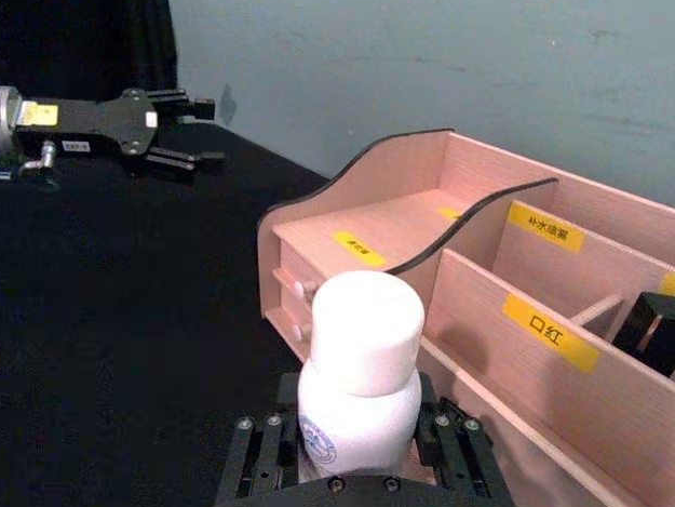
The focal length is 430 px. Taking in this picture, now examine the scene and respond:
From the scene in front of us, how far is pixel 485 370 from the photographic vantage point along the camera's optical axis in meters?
0.248

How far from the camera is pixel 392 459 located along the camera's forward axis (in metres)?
0.137

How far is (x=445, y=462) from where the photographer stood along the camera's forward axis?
0.412 ft

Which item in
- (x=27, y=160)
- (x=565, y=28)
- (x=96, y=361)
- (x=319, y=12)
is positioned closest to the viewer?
(x=96, y=361)

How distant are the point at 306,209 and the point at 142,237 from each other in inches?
8.96

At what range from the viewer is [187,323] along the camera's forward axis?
34.1cm

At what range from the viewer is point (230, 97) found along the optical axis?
79.2cm

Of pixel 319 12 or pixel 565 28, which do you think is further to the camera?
pixel 319 12

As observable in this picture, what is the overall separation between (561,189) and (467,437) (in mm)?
229

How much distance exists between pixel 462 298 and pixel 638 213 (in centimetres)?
12.5

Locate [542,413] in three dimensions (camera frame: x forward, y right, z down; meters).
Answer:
(0.222, 0.108, 0.084)

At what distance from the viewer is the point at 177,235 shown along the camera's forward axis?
464mm

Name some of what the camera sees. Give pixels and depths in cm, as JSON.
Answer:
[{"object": "white bottle", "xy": [360, 373], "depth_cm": 12.0}, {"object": "tiered storage box", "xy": [370, 211], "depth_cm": 34.7}]

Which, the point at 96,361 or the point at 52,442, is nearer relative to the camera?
the point at 52,442

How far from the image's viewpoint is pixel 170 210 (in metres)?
0.515

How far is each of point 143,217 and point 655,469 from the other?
0.497m

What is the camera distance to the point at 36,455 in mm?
239

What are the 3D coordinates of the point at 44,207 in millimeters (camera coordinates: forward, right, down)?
(503, -351, -56)
